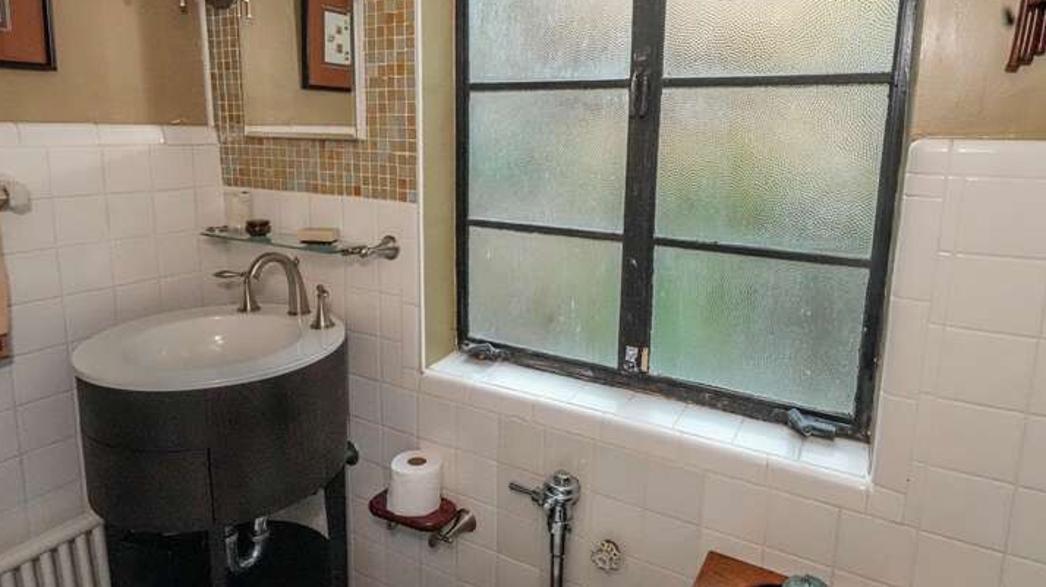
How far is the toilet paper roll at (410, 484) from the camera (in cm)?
139.1
